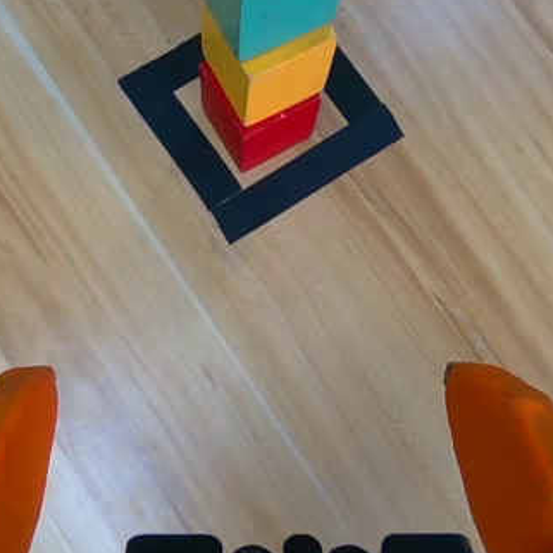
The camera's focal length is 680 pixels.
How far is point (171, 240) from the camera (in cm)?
32.6
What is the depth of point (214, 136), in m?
0.332
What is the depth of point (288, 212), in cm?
32.7
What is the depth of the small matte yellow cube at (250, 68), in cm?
28.6
